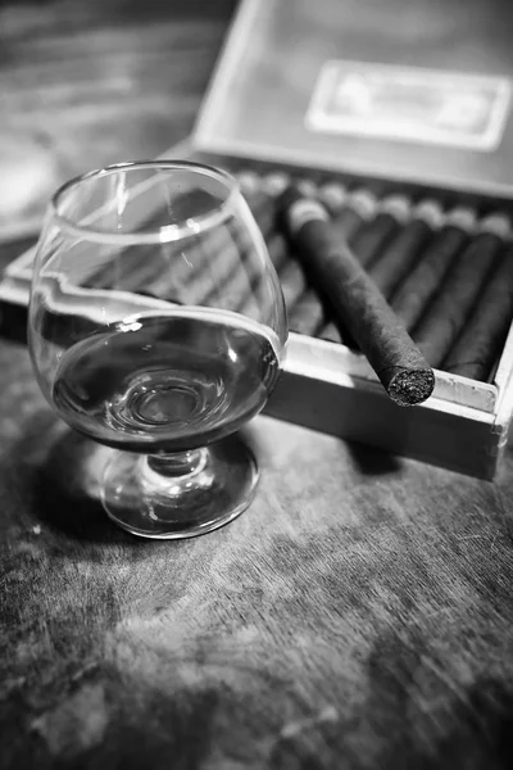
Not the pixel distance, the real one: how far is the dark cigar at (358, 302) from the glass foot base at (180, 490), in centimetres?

~10.1 centimetres

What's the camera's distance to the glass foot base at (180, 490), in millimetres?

~411 millimetres

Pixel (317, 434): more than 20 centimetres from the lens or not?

Yes

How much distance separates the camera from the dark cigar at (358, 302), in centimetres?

~43.3 centimetres

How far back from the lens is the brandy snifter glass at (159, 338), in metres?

~0.421 metres

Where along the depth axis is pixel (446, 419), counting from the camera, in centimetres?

~40.4 centimetres

